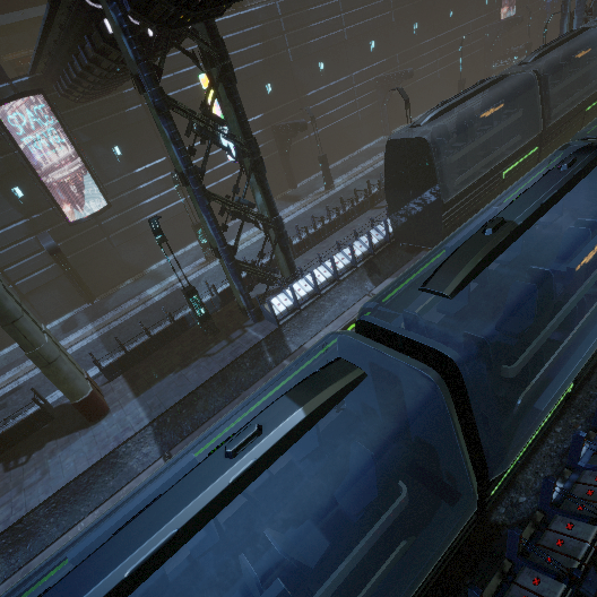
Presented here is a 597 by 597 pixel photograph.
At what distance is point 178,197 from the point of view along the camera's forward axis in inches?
999

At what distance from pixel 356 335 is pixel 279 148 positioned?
2630 centimetres

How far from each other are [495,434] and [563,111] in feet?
67.5

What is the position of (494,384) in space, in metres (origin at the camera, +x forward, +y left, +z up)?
(8.31, -4.43, -1.98)

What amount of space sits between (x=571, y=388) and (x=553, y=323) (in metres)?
2.61

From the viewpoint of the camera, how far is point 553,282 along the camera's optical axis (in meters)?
6.77

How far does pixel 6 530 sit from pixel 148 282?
15.3 meters

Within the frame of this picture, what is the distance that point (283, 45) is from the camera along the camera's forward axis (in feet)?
90.2

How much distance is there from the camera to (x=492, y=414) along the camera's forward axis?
734 centimetres

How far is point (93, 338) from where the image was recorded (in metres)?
18.9

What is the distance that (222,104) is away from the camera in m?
13.3

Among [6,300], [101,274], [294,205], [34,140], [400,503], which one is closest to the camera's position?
[400,503]

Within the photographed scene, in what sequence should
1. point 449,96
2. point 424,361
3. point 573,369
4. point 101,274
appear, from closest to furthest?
point 424,361
point 573,369
point 101,274
point 449,96

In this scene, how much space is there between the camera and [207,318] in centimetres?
1529

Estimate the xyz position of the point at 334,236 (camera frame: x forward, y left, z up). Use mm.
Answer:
(20619, -1942, 3401)

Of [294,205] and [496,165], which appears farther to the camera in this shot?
[294,205]

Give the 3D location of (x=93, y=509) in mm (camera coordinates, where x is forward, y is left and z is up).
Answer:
(11029, 6630, -6807)

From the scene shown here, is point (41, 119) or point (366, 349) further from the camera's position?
point (41, 119)

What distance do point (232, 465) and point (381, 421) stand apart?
3595 mm

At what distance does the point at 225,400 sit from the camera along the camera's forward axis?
1339cm

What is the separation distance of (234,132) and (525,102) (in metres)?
14.0

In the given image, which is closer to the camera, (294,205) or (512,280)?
(512,280)

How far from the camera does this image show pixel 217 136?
12535 mm
